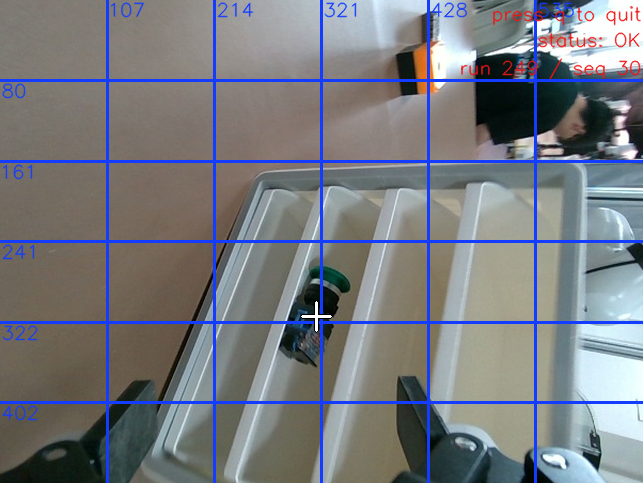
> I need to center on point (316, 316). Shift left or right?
In the photo, point (316, 316) is found to the right of the gripper.
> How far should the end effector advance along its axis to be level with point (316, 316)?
Measured along the approach axis, the fingertips are short of point (316, 316) by 165 mm.
